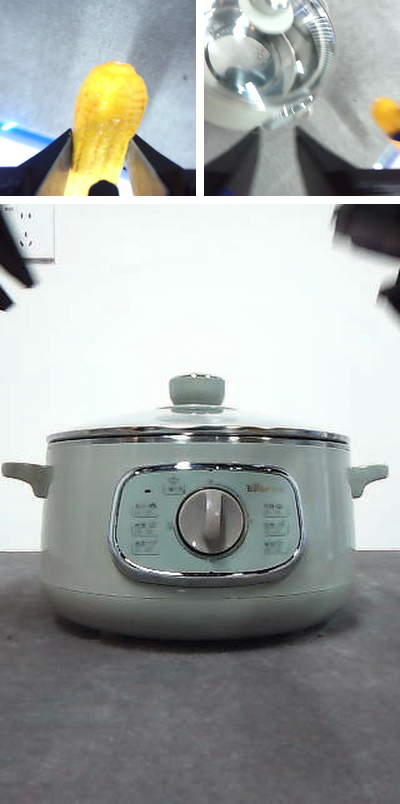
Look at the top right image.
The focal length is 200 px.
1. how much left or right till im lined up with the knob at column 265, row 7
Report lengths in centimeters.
1.3 centimeters left
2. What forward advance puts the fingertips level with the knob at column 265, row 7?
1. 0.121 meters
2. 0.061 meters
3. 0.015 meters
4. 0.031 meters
1
